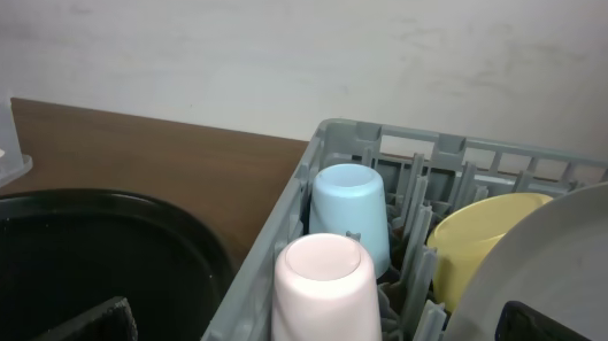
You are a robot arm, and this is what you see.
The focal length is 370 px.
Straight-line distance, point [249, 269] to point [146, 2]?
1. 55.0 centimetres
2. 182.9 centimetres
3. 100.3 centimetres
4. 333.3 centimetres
1.
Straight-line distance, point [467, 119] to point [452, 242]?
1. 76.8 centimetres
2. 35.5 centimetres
2.
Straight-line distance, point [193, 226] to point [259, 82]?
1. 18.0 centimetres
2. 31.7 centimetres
2.
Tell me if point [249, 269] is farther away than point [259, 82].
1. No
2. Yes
1.
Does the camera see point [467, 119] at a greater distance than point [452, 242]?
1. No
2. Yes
2.
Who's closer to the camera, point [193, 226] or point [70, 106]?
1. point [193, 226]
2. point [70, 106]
1.
